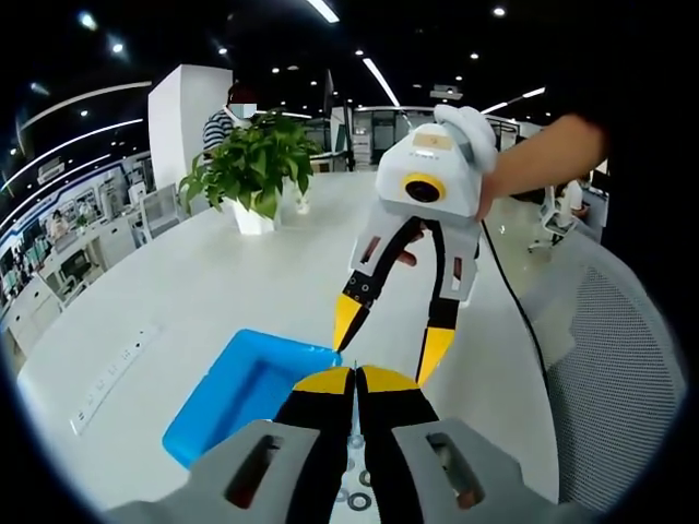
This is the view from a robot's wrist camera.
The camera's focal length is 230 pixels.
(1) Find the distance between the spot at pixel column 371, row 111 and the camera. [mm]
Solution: 5204 millimeters
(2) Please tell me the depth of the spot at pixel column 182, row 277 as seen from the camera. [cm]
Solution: 42.6 centimeters
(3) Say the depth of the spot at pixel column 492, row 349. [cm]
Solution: 24.4 centimeters
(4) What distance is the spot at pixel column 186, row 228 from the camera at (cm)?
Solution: 75.9 centimeters
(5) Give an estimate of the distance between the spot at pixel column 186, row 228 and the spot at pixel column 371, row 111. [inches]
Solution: 236.8 inches
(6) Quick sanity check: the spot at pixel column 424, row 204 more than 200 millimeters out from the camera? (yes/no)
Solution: no
